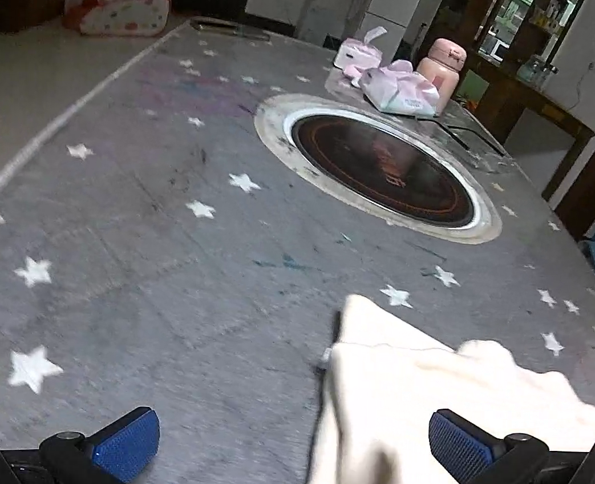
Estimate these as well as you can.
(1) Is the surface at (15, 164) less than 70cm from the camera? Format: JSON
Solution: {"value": true}
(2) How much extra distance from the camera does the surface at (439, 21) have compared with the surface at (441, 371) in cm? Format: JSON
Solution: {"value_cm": 395.0}
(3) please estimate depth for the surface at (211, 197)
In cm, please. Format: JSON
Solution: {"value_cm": 31.0}
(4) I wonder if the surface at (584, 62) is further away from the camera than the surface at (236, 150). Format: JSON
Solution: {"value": true}
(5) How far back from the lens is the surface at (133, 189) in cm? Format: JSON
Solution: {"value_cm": 29.0}
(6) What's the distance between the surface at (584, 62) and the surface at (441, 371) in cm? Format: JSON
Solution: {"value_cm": 293.5}
